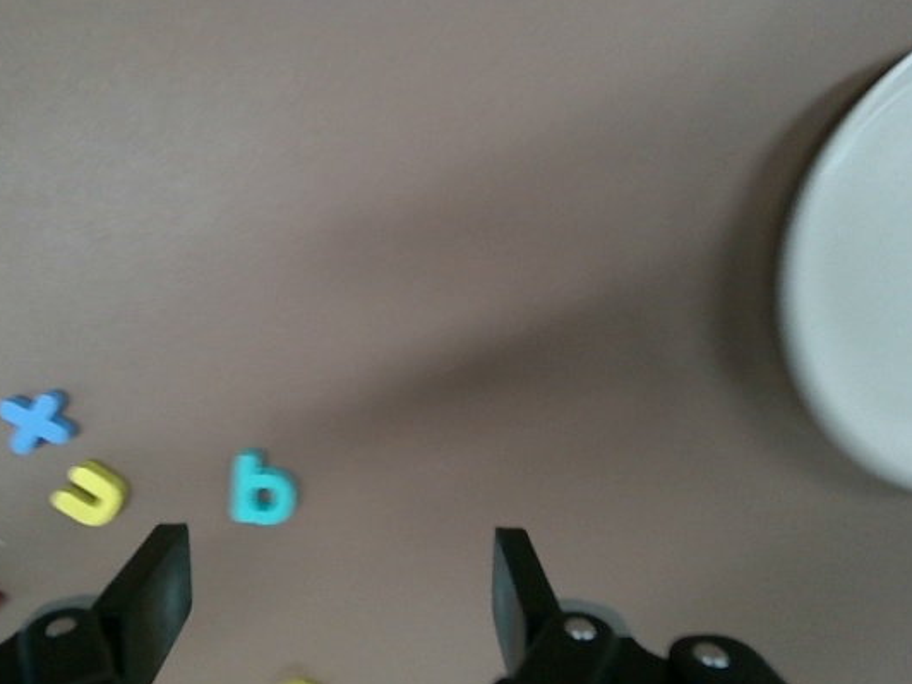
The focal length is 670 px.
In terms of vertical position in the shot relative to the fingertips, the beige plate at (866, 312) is further up.
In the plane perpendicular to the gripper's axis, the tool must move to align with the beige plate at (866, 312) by 213 mm to the right and 46 mm up.
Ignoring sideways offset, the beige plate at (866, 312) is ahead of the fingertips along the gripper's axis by 117 mm.
